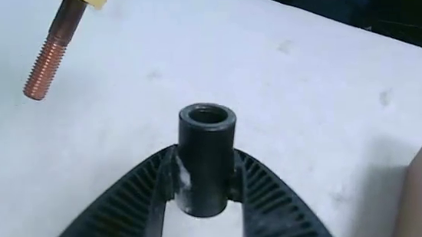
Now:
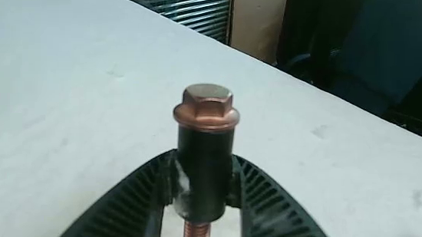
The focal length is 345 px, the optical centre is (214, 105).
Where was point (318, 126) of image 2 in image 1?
[281, 42]
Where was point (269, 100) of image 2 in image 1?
[229, 23]
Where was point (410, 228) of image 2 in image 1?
[376, 128]
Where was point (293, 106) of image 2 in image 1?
[255, 25]
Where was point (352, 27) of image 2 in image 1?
out of view
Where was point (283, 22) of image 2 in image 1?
out of view
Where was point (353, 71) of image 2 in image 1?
out of view
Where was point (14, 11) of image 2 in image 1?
out of view
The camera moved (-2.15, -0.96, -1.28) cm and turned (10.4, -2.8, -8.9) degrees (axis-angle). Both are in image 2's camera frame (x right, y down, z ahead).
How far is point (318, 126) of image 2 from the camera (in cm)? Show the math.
Match in image 1: (281, 42)
Lens distortion: small
Corrected for the turn = (281, 42) rotated by (-10.4, 2.8, 8.9) degrees = (302, 117)
Disparity in x = 302 - 318 = -16 px
Pixels from centre = 302 - 214 = 88 px
Depth = (focal length * move right - pixels from centre * move ahead) / disparity = (345 * (-2.15) - 88 * (-1.28)) / (-16) = (-741.75 - (-112.64)) / (-16) = -629.11 / (-16) = 39.3 cm
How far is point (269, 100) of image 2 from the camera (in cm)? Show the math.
Match in image 1: (229, 23)
Lens distortion: small
Corrected for the turn = (229, 23) rotated by (-10.4, 2.8, 8.9) degrees = (253, 91)
Disparity in x = 253 - 269 = -16 px
Pixels from centre = 253 - 214 = 39 px
Depth = (focal length * move right - pixels from centre * move ahead) / disparity = (345 * (-2.15) - 39 * (-1.28)) / (-16) = (-741.75 - (-49.92)) / (-16) = -691.83 / (-16) = 43.2 cm
